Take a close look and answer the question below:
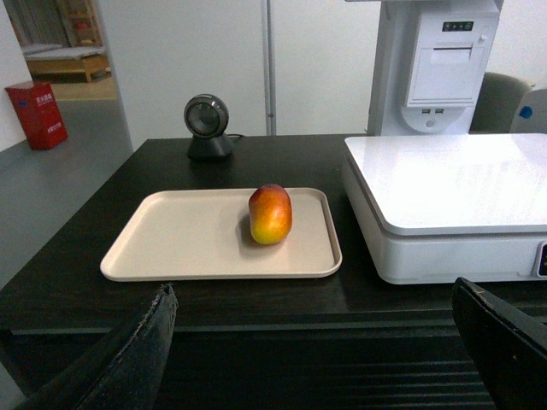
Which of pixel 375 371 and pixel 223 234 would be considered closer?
pixel 375 371

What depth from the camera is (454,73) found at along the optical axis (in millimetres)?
570

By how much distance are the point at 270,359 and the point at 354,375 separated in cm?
10.2

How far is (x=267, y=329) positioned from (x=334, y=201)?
0.866 feet

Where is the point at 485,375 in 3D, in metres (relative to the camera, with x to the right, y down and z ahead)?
(0.051, 0.041, 0.087)

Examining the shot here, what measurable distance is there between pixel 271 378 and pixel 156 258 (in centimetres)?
21.1

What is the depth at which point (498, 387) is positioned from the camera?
83 mm

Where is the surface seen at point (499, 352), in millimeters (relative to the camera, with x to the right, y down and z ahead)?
(51, 33, 81)

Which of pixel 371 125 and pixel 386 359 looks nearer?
pixel 386 359

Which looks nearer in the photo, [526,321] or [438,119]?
[526,321]

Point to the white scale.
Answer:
[453,183]

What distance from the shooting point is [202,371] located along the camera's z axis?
39.5 cm

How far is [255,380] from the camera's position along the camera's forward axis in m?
0.403

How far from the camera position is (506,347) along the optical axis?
0.259ft

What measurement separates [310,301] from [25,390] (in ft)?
1.193

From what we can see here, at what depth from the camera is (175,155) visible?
773 millimetres

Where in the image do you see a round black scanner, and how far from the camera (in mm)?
[207, 127], 720 mm

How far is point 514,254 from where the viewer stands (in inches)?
14.13

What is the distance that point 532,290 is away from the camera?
15.10 inches

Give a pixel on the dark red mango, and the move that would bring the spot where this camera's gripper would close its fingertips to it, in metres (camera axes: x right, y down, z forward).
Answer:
(271, 214), offset (-0.024, -0.020, 0.348)

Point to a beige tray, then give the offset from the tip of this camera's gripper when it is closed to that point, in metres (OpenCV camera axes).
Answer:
[189,243], offset (-0.140, 0.021, 0.379)
